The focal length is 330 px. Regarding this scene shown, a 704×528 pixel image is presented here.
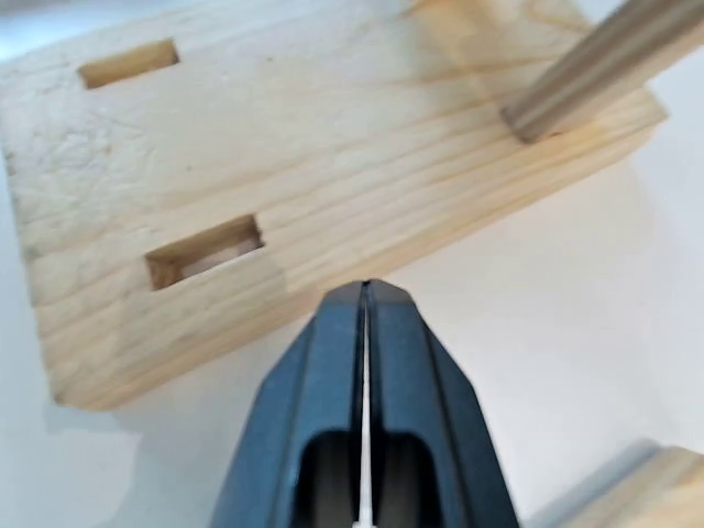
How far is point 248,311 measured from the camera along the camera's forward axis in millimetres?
105

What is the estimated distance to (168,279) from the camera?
110 millimetres

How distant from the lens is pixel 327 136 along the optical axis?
4.78 inches

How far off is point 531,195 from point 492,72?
2.09 inches

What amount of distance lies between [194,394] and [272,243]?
63mm

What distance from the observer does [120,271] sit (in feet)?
0.335

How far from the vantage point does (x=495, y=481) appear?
52 mm

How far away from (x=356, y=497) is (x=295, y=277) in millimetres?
64

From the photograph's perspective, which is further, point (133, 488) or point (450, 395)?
point (133, 488)

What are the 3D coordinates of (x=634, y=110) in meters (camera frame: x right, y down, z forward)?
(0.118, -0.072, 0.141)

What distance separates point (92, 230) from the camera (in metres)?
0.105

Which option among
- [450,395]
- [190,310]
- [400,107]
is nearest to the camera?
[450,395]

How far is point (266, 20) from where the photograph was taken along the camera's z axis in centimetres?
13.3

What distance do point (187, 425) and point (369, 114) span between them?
0.131 m

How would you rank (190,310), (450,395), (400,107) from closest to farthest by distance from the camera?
(450,395), (190,310), (400,107)

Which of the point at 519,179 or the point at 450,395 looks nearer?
the point at 450,395

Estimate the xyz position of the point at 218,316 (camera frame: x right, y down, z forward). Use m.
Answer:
(-0.043, 0.011, 0.103)

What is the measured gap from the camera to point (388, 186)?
119mm

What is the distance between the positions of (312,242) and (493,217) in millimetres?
77

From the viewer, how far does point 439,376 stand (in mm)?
64

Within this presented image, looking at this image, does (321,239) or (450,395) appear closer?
(450,395)

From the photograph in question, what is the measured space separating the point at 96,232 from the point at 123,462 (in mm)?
77

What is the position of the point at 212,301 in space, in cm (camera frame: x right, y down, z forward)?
(-4.4, 0.7, 10.3)
